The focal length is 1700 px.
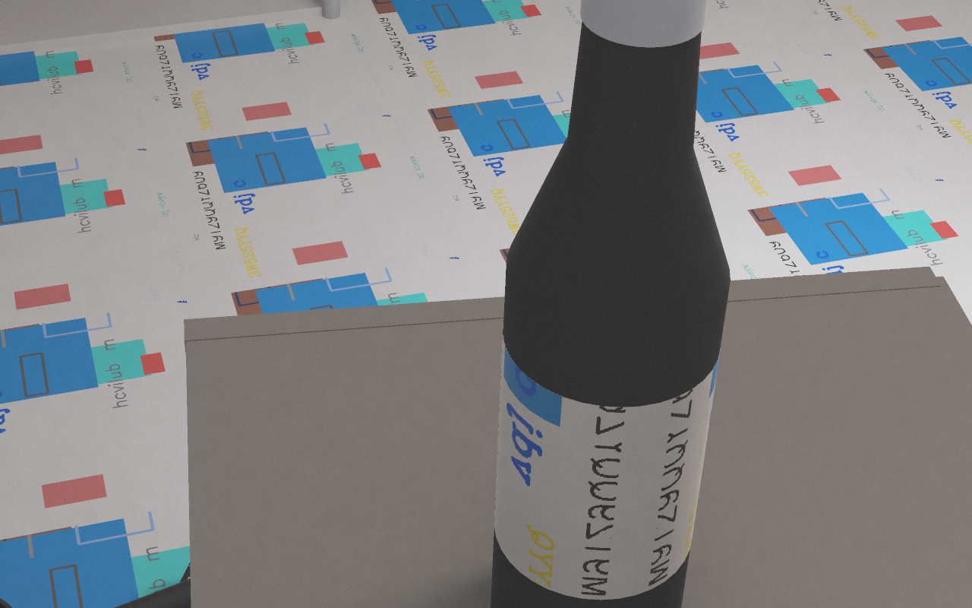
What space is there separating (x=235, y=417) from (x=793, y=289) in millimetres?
226

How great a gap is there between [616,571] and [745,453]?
0.129 metres

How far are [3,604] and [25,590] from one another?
5.39 inches

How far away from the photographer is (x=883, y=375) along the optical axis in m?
0.635

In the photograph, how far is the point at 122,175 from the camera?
171.9cm

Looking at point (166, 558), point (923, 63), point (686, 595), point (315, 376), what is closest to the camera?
point (686, 595)

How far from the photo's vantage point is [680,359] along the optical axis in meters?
0.441

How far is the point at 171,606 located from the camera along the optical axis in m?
1.138

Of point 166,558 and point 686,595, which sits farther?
point 166,558

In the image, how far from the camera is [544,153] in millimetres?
1773

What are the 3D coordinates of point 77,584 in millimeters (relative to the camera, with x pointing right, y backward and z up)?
(-311, -1293, -213)

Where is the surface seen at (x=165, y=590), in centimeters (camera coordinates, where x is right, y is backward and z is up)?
(-21.6, -114.5, -19.3)

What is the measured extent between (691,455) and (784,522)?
4.58 inches

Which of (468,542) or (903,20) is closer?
(468,542)

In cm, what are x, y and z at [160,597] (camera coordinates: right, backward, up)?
(-21.8, -114.0, -19.7)

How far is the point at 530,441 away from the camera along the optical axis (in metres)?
0.466

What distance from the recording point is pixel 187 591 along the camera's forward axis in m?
1.141

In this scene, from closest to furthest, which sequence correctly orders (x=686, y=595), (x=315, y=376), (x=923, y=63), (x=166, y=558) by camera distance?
(x=686, y=595)
(x=315, y=376)
(x=166, y=558)
(x=923, y=63)

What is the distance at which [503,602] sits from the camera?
0.517 meters

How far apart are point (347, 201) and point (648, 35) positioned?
131.6cm

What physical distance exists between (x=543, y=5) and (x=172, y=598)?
1.076 metres

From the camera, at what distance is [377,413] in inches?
24.04
